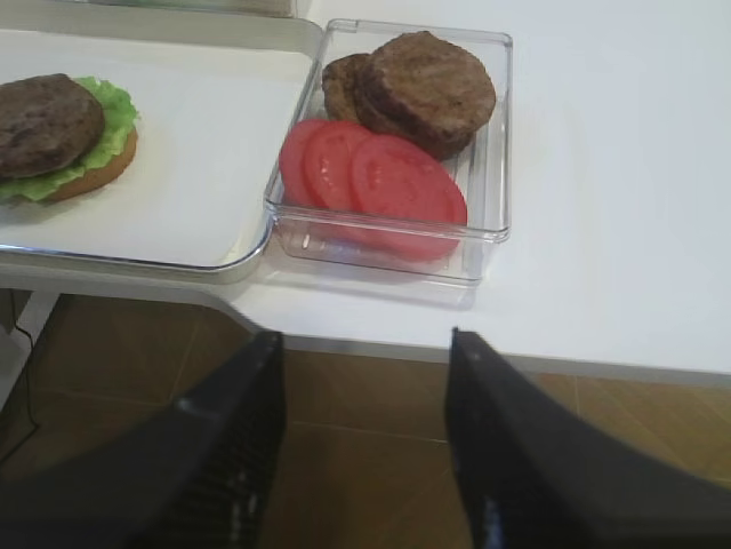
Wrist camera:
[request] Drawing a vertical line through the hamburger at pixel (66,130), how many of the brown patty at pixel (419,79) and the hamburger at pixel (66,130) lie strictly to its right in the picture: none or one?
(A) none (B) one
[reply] (B)
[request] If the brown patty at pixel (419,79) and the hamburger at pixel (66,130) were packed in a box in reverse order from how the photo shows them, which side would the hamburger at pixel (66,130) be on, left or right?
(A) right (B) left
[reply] (A)
